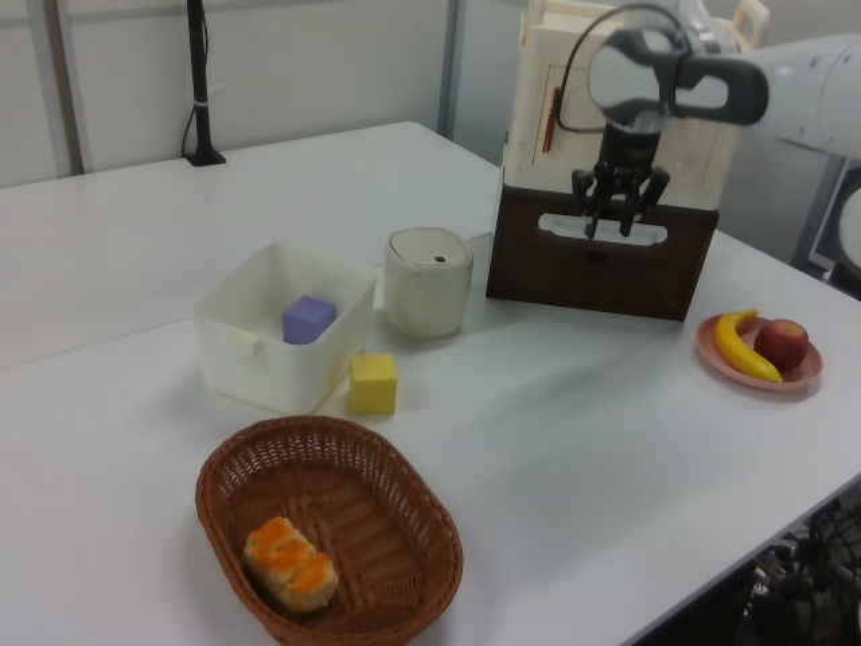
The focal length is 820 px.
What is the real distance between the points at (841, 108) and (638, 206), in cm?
46.7
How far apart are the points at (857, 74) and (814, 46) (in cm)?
6.9
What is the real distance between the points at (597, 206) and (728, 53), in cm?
28.7
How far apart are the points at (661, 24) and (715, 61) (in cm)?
20.0
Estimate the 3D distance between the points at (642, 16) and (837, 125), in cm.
34.6
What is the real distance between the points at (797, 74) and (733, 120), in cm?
6.9
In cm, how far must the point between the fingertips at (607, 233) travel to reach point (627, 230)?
2.9
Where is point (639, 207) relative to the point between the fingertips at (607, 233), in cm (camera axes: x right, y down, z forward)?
3.9, -3.3, -3.3
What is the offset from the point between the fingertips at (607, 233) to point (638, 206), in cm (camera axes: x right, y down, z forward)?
3.7, -3.5, -3.5
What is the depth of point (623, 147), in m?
1.085
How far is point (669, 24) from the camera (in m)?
0.972
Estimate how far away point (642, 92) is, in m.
0.885
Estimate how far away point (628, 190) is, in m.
1.152
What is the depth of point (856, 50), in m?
0.708
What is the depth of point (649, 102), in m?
0.881
